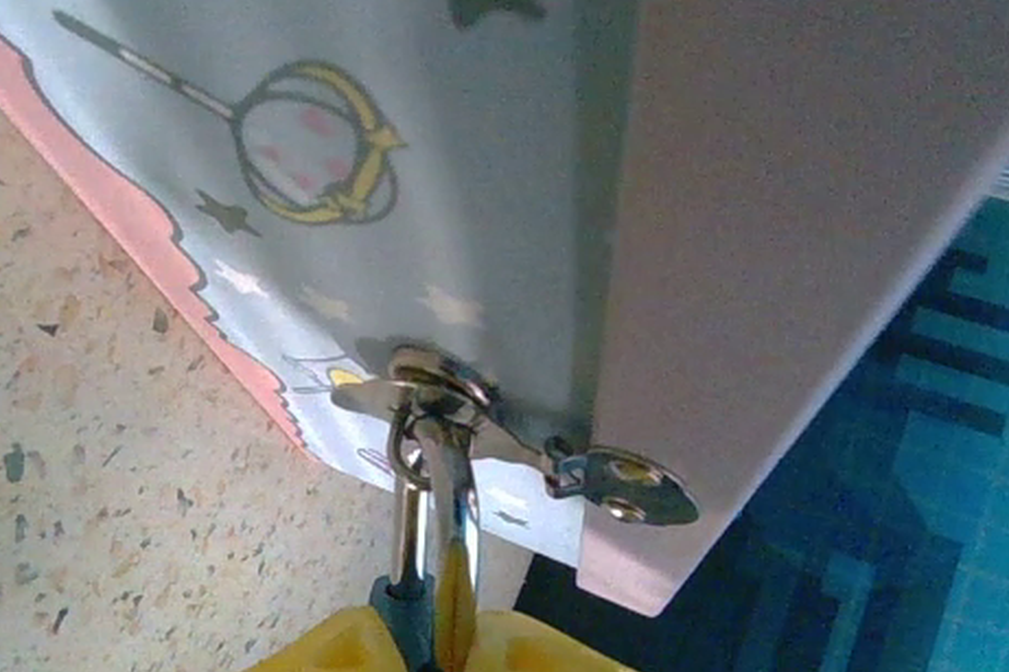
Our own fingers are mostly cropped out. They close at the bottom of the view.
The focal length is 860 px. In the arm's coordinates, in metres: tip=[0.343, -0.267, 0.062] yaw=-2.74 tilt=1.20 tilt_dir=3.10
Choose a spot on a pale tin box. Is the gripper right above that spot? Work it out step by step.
Pale tin box: pixel (386, 47)
Going straight down, the gripper lands at: (64, 498)
Error right in the picture: about 0.011 m
Error up in the picture: about 0.067 m
Picture right, in the arm's axes = (cos(yaw), sin(yaw)) = (cos(-2.74), sin(-2.74)) = (-0.920, -0.391)
Picture up, in the arm's axes = (-sin(yaw), cos(yaw)) = (0.391, -0.920)
Move = error right * picture right + error up * picture up = 0.011 * (-0.920, -0.391) + 0.067 * (0.391, -0.920) = (0.016, -0.066) m
Target = tip + move = (0.343, -0.267) + (0.016, -0.066) = (0.359, -0.333) m
Length of the move = sqrt(0.016^2 + (-0.066)^2) = 0.068 m
Lined up (within 0.02 m)? 0.068 >= 0.02, so no
